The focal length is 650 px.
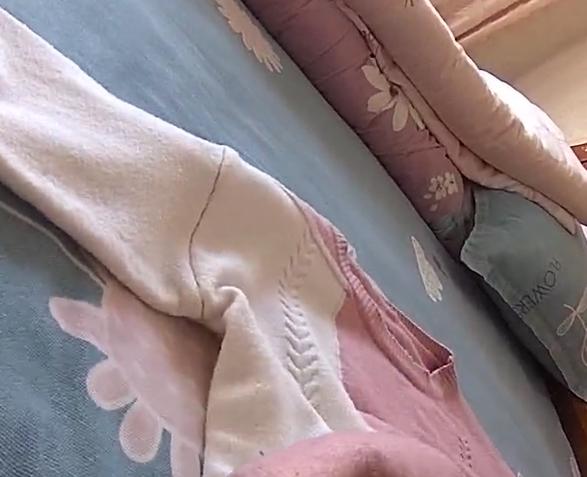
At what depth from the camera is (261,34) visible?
88.3cm

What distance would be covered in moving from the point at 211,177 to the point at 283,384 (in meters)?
0.127

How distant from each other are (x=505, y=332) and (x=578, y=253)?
0.716ft

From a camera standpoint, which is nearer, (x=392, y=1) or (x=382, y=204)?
(x=382, y=204)

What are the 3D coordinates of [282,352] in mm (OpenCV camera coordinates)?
(-7, 65, 369)

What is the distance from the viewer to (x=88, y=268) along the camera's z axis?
0.895 ft

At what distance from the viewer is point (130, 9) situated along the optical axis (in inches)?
19.56

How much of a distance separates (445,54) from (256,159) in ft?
1.905

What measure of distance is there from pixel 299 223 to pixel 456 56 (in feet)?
2.275

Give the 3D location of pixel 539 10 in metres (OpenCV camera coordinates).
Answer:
(0.999, -0.987, 2.447)

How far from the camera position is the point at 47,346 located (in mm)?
225

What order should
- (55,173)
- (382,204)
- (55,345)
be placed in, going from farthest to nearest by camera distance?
(382,204)
(55,173)
(55,345)

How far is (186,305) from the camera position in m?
0.308

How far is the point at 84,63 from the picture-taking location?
38.1 centimetres

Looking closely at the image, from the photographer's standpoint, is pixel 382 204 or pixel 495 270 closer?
pixel 382 204

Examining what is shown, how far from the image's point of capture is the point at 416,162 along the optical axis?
1.048 metres

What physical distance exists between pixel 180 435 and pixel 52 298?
79 millimetres

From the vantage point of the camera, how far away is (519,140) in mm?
1081

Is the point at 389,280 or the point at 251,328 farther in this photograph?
the point at 389,280

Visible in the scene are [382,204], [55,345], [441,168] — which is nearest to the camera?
[55,345]

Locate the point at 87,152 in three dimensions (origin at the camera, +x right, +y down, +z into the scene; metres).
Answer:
(-0.096, -0.043, 0.292)

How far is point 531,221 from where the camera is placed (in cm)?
108.0

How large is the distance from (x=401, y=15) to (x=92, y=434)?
0.888m
